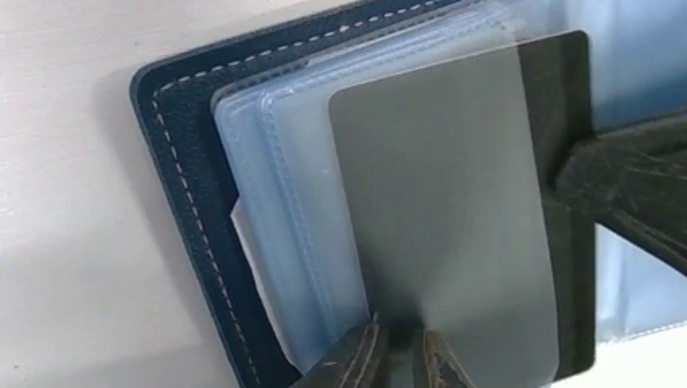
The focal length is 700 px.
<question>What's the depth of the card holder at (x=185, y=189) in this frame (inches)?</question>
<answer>Around 5.1in.</answer>
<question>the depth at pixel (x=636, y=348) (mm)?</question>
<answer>Its depth is about 202mm.</answer>
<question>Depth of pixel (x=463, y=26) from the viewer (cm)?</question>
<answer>Roughly 13.2cm from the viewpoint.</answer>
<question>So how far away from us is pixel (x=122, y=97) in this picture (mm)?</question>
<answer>I'd estimate 123mm.</answer>
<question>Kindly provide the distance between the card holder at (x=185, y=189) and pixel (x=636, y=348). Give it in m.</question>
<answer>Roughly 0.146m.</answer>
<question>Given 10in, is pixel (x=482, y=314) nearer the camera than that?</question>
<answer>yes</answer>
